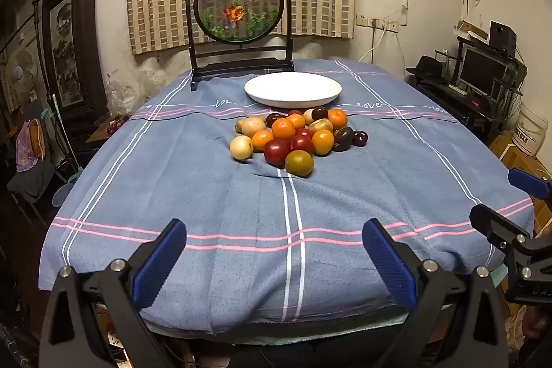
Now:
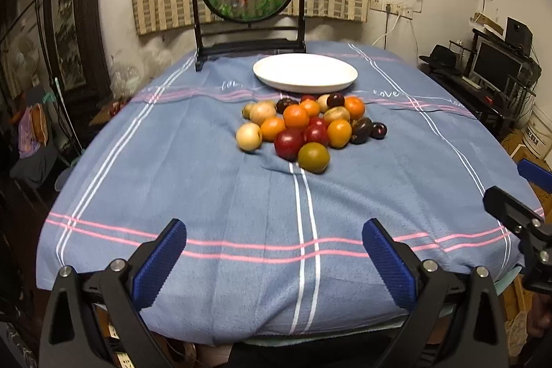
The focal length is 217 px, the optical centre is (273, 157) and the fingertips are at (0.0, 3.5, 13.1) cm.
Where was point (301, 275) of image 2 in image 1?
[288, 259]
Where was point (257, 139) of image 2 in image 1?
[248, 149]
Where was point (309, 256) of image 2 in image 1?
[295, 244]
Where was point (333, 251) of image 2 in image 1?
[316, 239]
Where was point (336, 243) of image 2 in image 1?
[319, 232]
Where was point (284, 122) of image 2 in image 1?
[273, 134]
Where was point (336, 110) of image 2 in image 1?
[320, 121]
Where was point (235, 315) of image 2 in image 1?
[230, 298]
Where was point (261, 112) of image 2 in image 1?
[252, 126]
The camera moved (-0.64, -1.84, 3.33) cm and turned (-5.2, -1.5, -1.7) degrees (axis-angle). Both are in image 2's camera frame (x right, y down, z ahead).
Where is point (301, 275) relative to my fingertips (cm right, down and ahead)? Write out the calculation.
Same point in image 1: (288, 259)
Lens distortion: too large to triangulate
Depth by eye ~ 15.5 cm
Right of the camera ~ 2.2 cm
Down from the camera ~ 9.5 cm
From the fingertips = (right, down, depth) - fingertips = (2.2, 9.5, 15.5) - (0.0, 3.5, 13.1) = (2.2, 6.0, 2.4) cm
Between the fingers? no
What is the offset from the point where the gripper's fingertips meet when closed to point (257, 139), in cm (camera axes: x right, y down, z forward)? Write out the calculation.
Same point in image 1: (248, 149)
Lens distortion: small
Corrected for the turn = (248, 149) rotated by (5.2, 1.5, 1.7) degrees = (254, 129)
Disparity in y = 129 - 139 = -10 px
Pixels from centre = 129 - 157 = -28 px
Depth = (focal length * move down - pixels from centre * move ahead) / disparity = (217 * (-1.84) - (-28) * 3.33) / (-10) = (-399.28 - (-93.24)) / (-10) = -306.04 / (-10) = 30.6 cm
Right of the camera = (x - centre x) * depth / focal length = (257 - 273) * 30.6 / 217 = -2.3 cm
Down from the camera = (y - centre y) * depth / focal length = (139 - 157) * 30.6 / 217 = -2.5 cm
From the fingertips = (right, down, depth) - fingertips = (-2.3, -2.5, 30.6) - (0.0, 3.5, 13.1) = (-2.3, -6.0, 17.5) cm
Between the fingers? no
